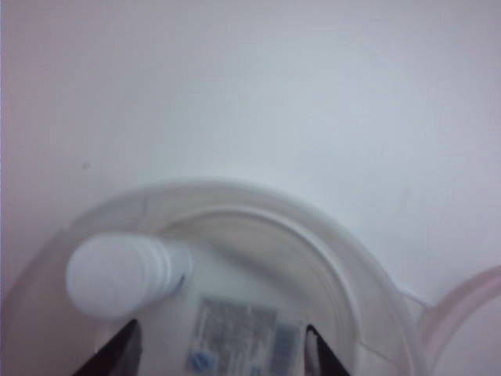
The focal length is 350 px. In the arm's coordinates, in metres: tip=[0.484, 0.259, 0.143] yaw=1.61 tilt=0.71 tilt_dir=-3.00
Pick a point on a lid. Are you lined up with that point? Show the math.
Lid: at (277, 269)
Going straight down, the gripper lands at: (255, 286)
Offset right in the picture ≈ 0.010 m
Offset up in the picture ≈ 0.010 m
Picture right, in the arm's axes = (cos(yaw), sin(yaw)) = (cos(1.61), sin(1.61)) = (-0.039, 0.999)
Picture up, in the arm's axes = (-sin(yaw), cos(yaw)) = (-0.999, -0.039)
Move = offset right × picture right + offset up × picture up = 0.010 × (-0.039, 0.999) + 0.010 × (-0.999, -0.039) = (-0.010, 0.010) m
Goal = tip + move = (0.484, 0.259) + (-0.010, 0.010) = (0.474, 0.269) m
Length of the move = √((-0.010)² + 0.010²) = 0.014 m
Lined up (within 0.02 m)? 0.014 < 0.02, so yes
